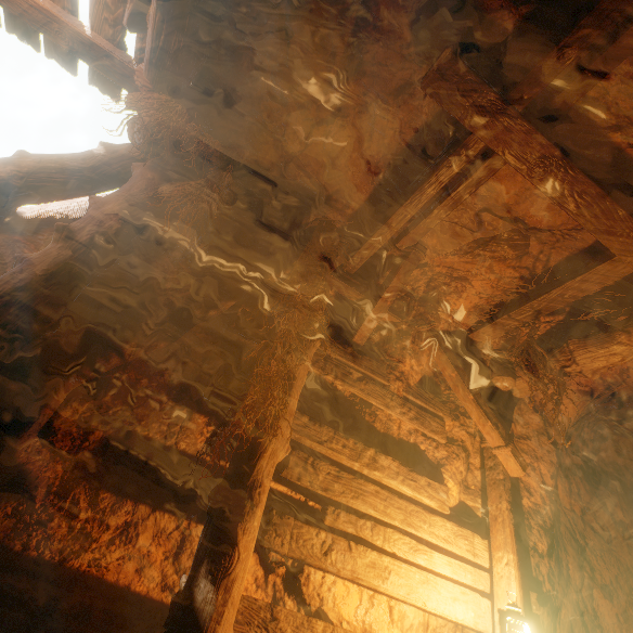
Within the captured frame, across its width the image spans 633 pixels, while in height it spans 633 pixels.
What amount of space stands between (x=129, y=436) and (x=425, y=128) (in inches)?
143

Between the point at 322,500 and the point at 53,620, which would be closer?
the point at 53,620

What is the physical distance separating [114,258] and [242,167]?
158 cm

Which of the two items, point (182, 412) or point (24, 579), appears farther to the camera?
point (182, 412)

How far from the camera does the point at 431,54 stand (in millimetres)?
2659

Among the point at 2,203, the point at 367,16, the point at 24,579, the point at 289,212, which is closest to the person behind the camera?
the point at 24,579

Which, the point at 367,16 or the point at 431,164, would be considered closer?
the point at 367,16

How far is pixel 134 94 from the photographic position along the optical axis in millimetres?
2836

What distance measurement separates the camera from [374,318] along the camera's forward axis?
12.9 feet

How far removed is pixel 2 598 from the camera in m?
1.99

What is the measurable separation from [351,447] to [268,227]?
2.40 m

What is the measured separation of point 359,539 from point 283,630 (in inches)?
42.3

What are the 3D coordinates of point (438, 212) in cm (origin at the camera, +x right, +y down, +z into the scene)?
(122, -104, 347)

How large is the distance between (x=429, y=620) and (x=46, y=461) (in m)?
3.72

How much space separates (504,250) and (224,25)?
11.0ft

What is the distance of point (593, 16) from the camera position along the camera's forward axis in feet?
7.00

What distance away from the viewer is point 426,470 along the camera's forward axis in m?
3.78

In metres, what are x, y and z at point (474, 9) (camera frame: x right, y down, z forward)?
(1.11, -2.17, 2.43)

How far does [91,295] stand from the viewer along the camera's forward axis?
2920mm

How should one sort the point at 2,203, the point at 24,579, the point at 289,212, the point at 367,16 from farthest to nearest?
the point at 289,212 → the point at 2,203 → the point at 367,16 → the point at 24,579

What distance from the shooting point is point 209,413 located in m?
3.06

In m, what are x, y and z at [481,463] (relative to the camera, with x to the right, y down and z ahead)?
(1.95, 1.73, 4.16)

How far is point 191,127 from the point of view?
3038 millimetres
